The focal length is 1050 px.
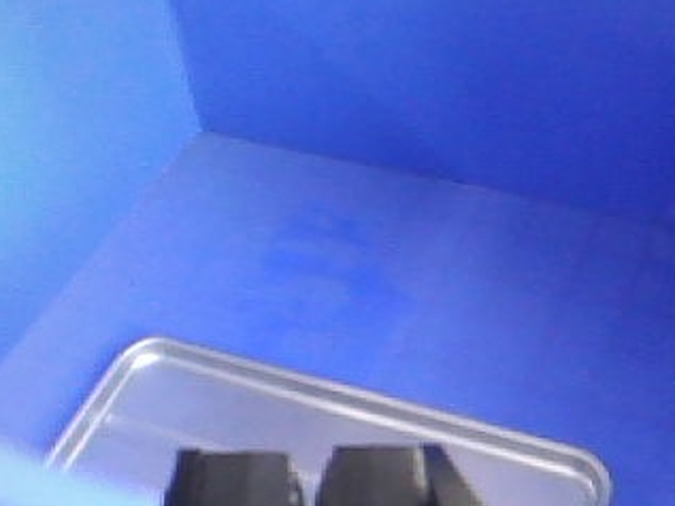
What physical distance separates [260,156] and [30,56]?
15.6 cm

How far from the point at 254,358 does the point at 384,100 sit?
15.5cm

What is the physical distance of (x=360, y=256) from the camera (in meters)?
0.530

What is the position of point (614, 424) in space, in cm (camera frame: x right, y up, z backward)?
(11.4, -7.1, -44.2)

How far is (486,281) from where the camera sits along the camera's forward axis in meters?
0.506

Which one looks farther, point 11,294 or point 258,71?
point 258,71

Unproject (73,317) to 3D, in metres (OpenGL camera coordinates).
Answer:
(-0.132, -0.032, -0.521)

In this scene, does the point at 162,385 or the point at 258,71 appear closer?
the point at 162,385

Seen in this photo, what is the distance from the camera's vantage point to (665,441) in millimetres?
433

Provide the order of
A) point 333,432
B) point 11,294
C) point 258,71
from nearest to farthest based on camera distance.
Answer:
1. point 333,432
2. point 11,294
3. point 258,71

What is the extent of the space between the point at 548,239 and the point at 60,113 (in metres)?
0.246

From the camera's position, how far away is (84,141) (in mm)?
526

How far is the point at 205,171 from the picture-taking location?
0.593 meters

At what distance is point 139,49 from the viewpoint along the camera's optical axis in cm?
54.9

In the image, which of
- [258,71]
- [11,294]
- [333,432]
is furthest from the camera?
[258,71]

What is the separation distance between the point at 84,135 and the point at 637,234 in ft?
0.911

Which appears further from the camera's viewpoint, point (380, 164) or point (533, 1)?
point (380, 164)

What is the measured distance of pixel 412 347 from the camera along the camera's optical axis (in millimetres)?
484

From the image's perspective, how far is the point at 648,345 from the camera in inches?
18.43

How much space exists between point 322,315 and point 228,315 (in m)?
0.046

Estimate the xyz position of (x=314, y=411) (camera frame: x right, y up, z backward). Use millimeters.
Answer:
(-10, -69, -461)

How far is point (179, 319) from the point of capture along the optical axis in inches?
20.20

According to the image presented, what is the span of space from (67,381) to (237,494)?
0.411 m
